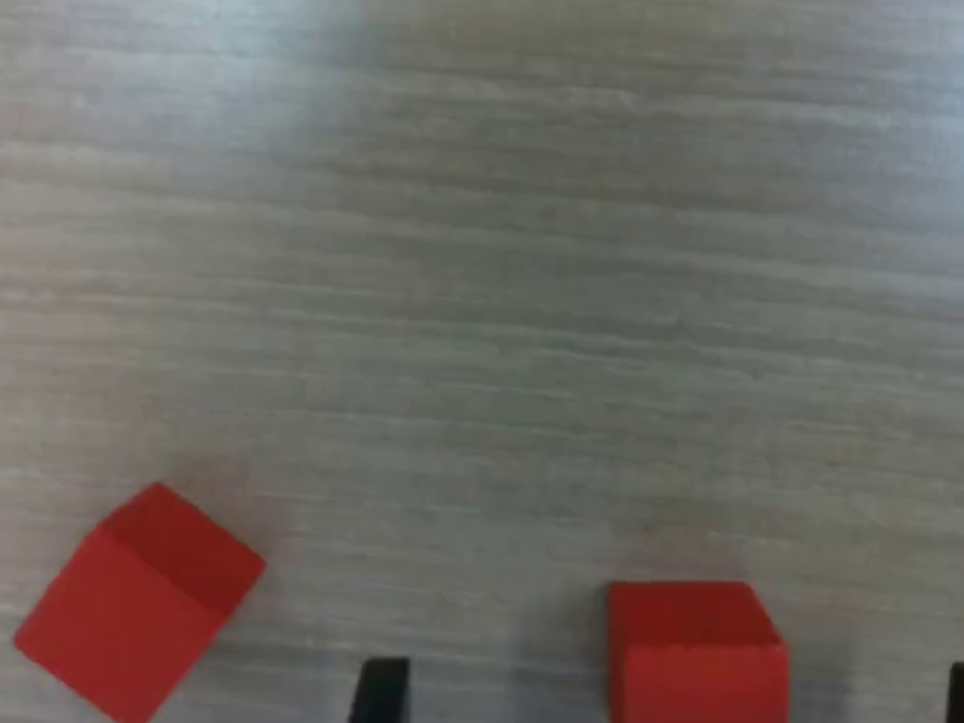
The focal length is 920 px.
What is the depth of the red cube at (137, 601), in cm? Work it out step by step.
Physical size ~ 2.5 cm
Opposite edges: (75, 554), (203, 650)
Size in pixels = sqrt((203 - 75)**2 + (650 - 554)**2) = 160 px
Depth = focal length * physical size / size in pixels = 920 * 2.5 / 160 = 14.4 cm
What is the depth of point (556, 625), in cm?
17.2
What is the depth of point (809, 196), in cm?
15.9
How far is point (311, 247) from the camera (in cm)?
16.3
